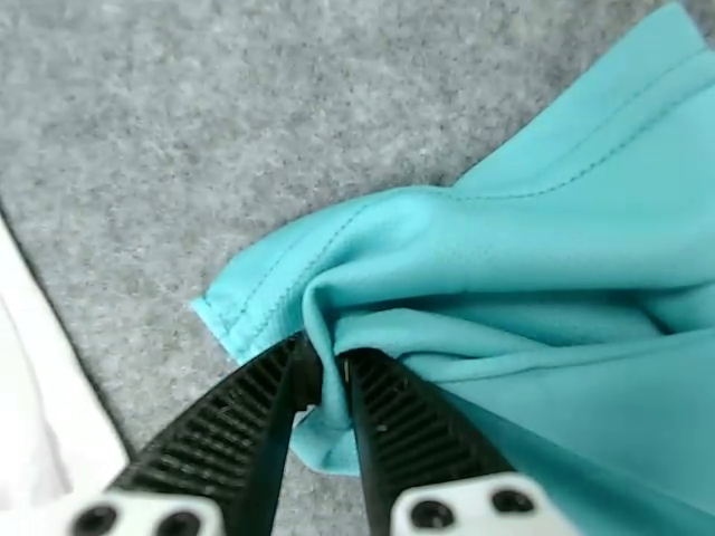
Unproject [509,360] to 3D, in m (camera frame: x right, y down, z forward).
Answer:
(0.039, 0.023, 0.121)

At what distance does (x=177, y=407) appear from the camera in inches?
5.68

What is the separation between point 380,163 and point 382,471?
7.6 cm

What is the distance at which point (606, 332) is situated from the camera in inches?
4.76

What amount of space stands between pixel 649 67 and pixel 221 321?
0.120m

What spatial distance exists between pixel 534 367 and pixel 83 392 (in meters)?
0.121

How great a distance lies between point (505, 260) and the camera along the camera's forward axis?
4.42 inches

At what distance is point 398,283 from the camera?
11.8 cm

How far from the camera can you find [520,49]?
0.410ft

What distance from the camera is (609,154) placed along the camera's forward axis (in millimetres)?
117

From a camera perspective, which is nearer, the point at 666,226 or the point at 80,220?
the point at 666,226

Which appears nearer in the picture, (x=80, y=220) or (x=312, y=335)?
(x=312, y=335)

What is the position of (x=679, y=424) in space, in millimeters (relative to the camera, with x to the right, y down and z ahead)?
(79, 38, 120)

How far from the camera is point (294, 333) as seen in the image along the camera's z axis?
0.128 m

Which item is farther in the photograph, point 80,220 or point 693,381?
point 80,220

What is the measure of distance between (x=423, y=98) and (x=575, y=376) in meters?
0.077

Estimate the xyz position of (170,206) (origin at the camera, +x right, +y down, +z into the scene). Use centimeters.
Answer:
(-4.7, -1.5, 13.6)

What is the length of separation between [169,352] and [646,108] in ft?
0.440

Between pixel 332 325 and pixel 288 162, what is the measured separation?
4.4 cm

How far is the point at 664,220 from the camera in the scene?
0.365ft

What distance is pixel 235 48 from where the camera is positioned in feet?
0.425
